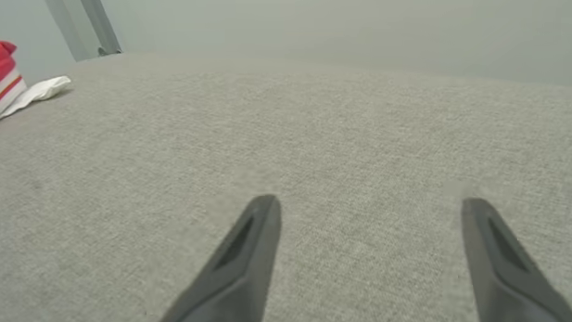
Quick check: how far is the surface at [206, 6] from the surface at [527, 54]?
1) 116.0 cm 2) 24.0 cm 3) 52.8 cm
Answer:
3
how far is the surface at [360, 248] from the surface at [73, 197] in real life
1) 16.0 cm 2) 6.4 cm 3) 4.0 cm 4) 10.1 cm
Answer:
1
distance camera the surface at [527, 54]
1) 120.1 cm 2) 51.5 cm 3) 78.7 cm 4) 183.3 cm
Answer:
2
